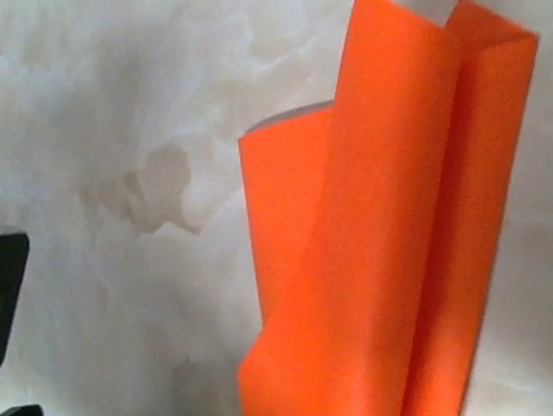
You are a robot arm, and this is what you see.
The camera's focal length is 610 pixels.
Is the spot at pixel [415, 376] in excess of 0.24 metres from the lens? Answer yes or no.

No

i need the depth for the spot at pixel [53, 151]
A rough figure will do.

25 centimetres

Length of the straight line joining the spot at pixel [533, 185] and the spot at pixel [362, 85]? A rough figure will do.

3 centimetres

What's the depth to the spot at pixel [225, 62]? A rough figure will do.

16 centimetres

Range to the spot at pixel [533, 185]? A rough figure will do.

10 centimetres

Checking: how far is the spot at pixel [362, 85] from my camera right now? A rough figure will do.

11 centimetres

